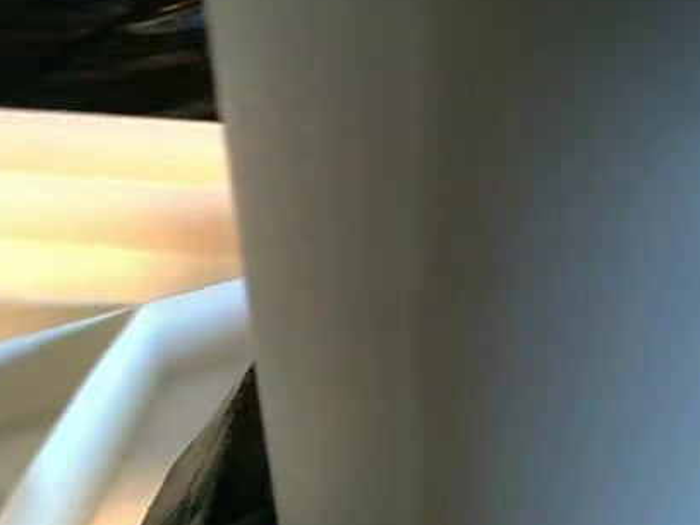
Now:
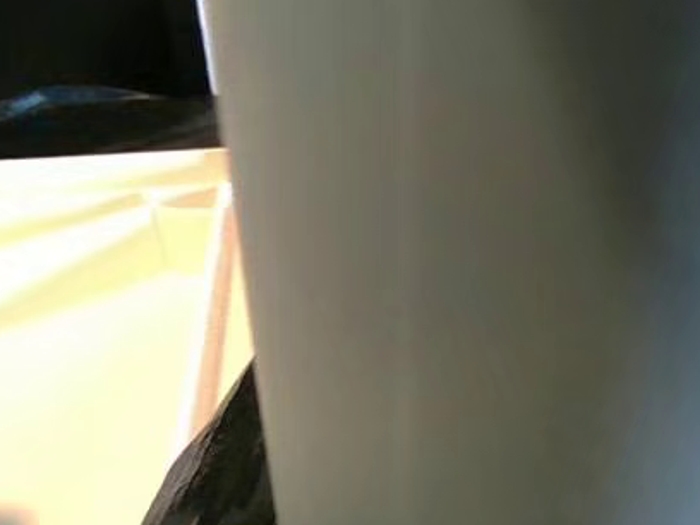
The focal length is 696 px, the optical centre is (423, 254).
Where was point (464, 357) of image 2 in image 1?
out of view
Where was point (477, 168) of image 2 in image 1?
out of view
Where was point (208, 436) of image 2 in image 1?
on the gripper
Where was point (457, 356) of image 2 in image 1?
out of view
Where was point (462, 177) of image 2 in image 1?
out of view
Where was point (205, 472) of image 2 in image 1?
on the gripper
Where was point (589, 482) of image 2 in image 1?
out of view
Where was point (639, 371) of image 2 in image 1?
out of view
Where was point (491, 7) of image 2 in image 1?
out of view
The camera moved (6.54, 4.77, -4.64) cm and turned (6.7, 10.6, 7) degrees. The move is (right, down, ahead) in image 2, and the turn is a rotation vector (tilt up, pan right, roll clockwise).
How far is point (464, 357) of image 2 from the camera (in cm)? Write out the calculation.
Same point in image 1: out of view, so can't triangulate
Depth ≈ 5.5 cm
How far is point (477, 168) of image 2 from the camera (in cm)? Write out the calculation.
Same point in image 1: out of view, so can't triangulate
Depth ≈ 5.0 cm
